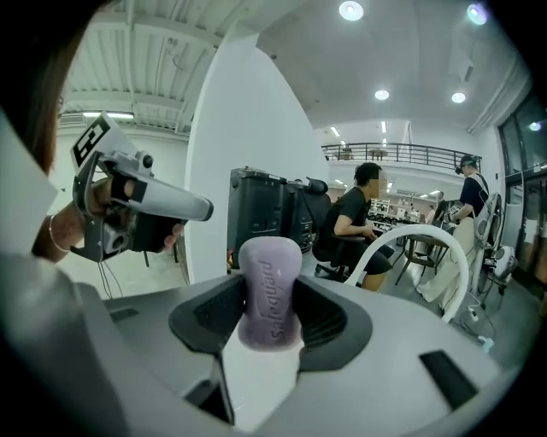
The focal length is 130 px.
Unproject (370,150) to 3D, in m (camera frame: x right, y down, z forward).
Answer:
(4.191, -2.745, 4.351)

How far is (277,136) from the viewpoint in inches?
78.61

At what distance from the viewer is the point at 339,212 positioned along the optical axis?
0.922 m

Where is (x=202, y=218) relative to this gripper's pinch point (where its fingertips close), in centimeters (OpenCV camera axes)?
(-6.5, -5.0, 1.8)

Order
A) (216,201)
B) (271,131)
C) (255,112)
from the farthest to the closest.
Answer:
1. (271,131)
2. (255,112)
3. (216,201)

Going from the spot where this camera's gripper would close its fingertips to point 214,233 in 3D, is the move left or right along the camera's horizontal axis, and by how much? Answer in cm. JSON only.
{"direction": "left", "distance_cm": 34.8}

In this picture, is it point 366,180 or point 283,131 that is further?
point 283,131

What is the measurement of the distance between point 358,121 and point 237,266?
7.026 m

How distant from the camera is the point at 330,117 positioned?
477.2 cm

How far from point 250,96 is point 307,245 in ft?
8.009

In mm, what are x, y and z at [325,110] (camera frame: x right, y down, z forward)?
(2344, -4590, 4494)

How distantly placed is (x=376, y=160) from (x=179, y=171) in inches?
280.33

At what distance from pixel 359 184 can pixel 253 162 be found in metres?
1.369

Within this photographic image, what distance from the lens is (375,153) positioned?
4.271 meters

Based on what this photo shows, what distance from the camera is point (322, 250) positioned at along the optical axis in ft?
3.602

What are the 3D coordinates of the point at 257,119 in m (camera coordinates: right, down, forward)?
(-0.206, -1.417, 1.657)

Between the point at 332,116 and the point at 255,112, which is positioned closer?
the point at 255,112

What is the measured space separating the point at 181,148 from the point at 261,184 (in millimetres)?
3820

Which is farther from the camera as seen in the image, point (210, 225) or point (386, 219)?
point (386, 219)

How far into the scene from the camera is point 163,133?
8.685 feet

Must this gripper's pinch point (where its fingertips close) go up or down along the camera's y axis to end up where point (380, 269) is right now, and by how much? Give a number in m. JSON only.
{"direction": "down", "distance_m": 0.315}

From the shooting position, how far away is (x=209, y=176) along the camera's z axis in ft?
2.207

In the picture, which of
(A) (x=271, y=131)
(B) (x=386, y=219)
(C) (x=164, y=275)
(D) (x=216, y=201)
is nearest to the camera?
(D) (x=216, y=201)

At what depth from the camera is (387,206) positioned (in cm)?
420.2

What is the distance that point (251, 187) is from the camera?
3.627ft

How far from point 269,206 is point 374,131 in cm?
675.6

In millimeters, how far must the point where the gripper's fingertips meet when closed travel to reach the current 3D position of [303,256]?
1865
